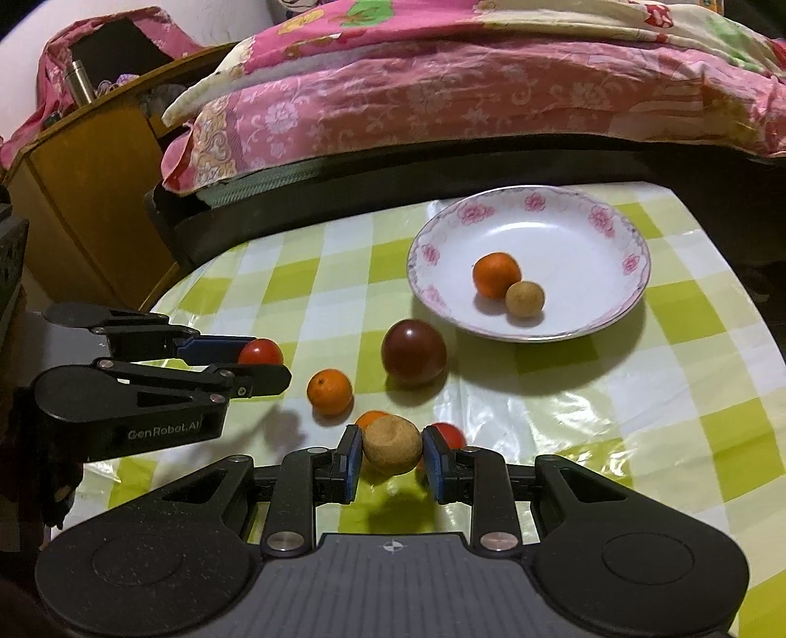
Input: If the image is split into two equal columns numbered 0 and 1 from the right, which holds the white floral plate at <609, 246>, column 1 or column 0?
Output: Column 0.
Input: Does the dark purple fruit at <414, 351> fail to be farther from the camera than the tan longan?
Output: No.
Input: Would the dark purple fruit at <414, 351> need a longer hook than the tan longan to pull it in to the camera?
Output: Yes.
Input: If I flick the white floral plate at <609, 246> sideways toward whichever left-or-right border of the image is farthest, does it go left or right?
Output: Left.
